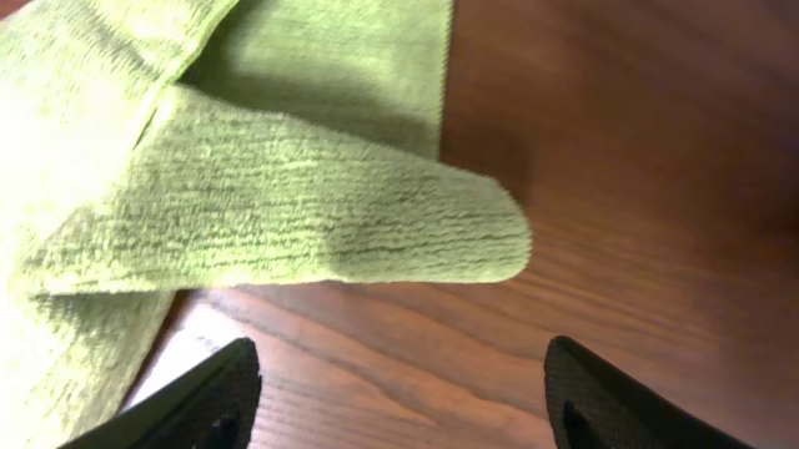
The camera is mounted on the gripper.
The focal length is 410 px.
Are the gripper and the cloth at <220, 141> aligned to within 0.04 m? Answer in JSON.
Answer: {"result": false}
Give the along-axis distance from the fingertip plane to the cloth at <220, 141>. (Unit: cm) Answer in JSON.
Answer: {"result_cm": 6.6}
